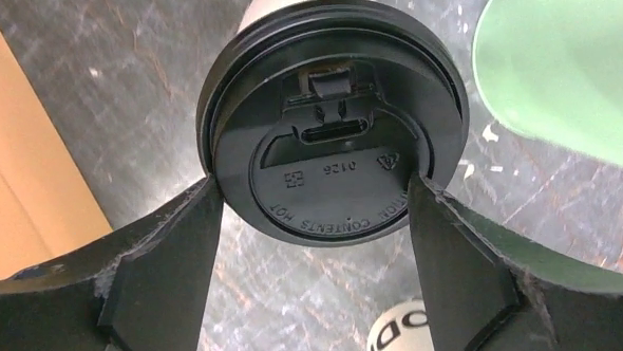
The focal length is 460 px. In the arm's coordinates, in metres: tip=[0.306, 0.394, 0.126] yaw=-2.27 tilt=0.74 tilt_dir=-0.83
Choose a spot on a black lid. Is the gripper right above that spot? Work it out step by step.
Black lid: pixel (332, 107)
Going straight down, the gripper lands at: (313, 186)
Gap right in the image ~ 0.004 m
Gap up in the image ~ 0.027 m
Image right, in the arm's axes = (cos(yaw), sin(yaw)) = (cos(-2.27), sin(-2.27)) = (-0.644, -0.765)
Image up, in the arm's axes = (-sin(yaw), cos(yaw)) = (0.765, -0.644)
Move = gap right * image right + gap up * image up = 0.004 * (-0.644, -0.765) + 0.027 * (0.765, -0.644) = (0.018, -0.020) m
Goal = tip + move = (0.306, 0.394) + (0.018, -0.020) = (0.324, 0.374) m
Length of the move = sqrt(0.018**2 + (-0.020)**2) = 0.027 m
Lined up (within 0.02 m)? 0.027 >= 0.02, so no
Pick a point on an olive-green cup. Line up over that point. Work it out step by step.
Olive-green cup: pixel (621, 38)
Going straight down, the gripper lands at: (313, 186)
Gap right in the image ~ 0.104 m
Gap up in the image ~ 0.048 m
Image right, in the arm's axes = (cos(yaw), sin(yaw)) = (cos(-2.27), sin(-2.27)) = (-0.644, -0.765)
Image up, in the arm's axes = (-sin(yaw), cos(yaw)) = (0.765, -0.644)
Move = gap right * image right + gap up * image up = 0.104 * (-0.644, -0.765) + 0.048 * (0.765, -0.644) = (-0.030, -0.110) m
Goal = tip + move = (0.306, 0.394) + (-0.030, -0.110) = (0.276, 0.284) m
Length of the move = sqrt((-0.030)**2 + (-0.110)**2) = 0.114 m
Already lined up (within 0.02 m)? 0.114 >= 0.02, so no
